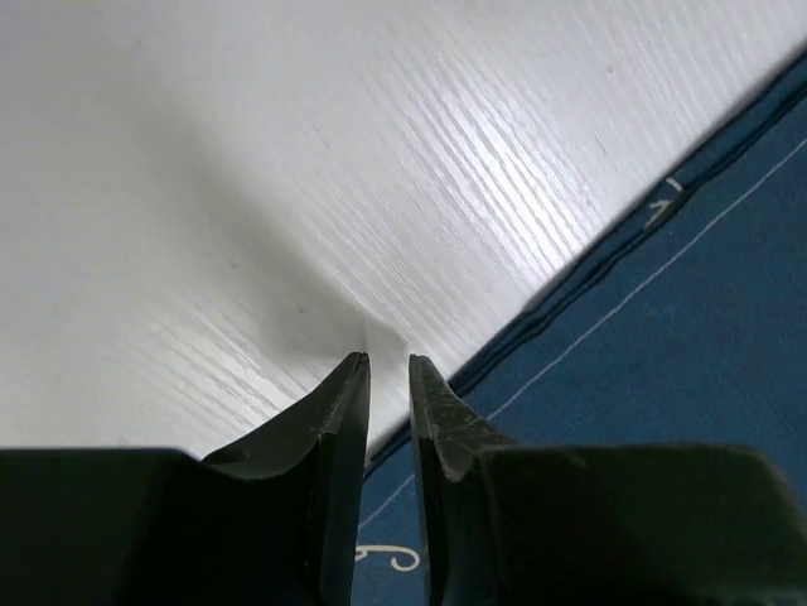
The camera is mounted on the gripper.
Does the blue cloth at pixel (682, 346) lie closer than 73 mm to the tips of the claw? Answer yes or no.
no
